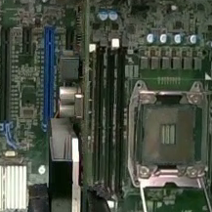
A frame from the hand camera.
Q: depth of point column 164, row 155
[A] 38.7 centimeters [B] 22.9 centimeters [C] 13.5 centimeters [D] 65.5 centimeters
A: A
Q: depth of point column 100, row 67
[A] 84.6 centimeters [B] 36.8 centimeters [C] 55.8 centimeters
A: B
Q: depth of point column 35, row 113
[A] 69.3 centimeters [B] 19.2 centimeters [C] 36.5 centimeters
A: C
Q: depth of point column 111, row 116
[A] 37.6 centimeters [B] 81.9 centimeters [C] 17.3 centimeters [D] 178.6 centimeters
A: A
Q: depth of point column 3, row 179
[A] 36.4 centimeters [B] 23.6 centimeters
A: A
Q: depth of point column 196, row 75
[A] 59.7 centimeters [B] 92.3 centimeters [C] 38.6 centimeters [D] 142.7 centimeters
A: C
